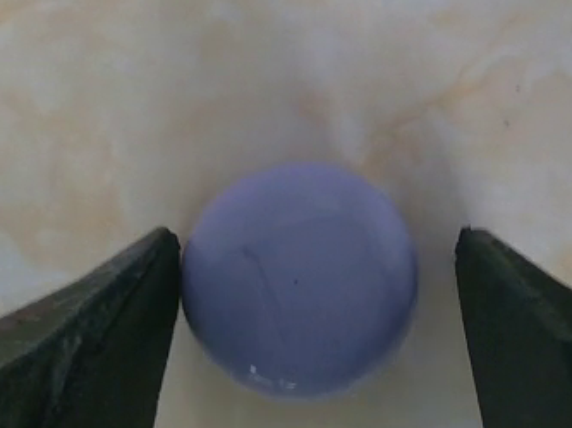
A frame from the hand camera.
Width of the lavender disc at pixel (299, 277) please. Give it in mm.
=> 47mm.
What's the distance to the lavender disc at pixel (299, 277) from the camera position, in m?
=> 0.130m.
